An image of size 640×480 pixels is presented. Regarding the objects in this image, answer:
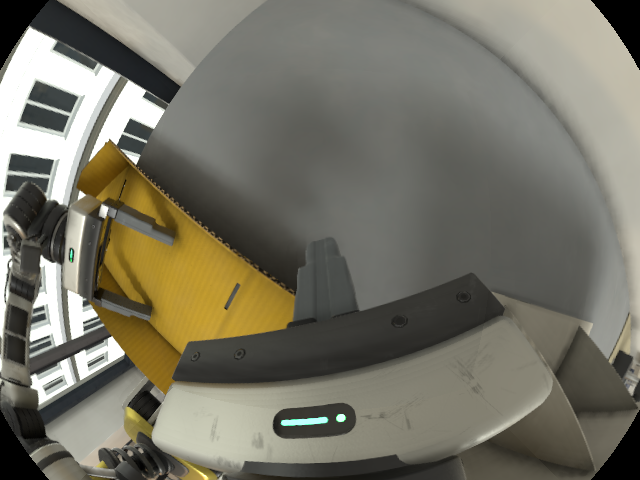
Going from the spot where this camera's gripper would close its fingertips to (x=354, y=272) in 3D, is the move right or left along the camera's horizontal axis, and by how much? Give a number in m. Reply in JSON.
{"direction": "right", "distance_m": 0.029}

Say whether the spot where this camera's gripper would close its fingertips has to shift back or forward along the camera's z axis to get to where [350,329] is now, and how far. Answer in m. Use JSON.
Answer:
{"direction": "back", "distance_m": 0.094}

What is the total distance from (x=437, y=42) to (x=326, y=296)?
0.32m

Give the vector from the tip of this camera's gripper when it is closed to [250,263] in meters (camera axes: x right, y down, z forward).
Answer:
(-0.053, 0.009, -0.002)

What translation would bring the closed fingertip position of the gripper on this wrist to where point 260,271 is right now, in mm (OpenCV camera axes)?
(-45, 14, -2)

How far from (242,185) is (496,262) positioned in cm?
28.1

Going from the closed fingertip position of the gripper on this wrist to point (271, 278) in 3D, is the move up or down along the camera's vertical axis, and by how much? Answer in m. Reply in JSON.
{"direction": "down", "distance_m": 0.019}

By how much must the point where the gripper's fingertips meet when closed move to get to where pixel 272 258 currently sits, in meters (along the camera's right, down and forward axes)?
(-0.049, 0.010, 0.054)

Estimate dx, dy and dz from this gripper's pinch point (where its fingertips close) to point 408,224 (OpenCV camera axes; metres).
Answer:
(0.079, -0.022, 0.038)

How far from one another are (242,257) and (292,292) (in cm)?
4.4

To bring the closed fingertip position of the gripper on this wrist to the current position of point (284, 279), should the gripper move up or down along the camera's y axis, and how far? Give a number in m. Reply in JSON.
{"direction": "down", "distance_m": 0.030}

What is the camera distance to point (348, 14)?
177mm

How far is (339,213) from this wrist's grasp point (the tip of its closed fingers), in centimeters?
5.7

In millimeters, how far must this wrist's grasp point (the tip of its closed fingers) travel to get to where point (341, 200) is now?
64

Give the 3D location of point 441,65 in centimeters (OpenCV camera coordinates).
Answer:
(14.4, -20.7, 17.1)

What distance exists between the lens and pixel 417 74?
0.18 m

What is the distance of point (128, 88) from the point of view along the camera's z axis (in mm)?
2869

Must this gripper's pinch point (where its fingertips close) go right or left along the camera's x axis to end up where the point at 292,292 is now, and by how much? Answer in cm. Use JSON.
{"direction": "left", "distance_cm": 2.2}

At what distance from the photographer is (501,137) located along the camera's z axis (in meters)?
0.17

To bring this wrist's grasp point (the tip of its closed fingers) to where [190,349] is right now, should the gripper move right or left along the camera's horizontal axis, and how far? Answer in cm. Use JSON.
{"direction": "left", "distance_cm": 5.3}
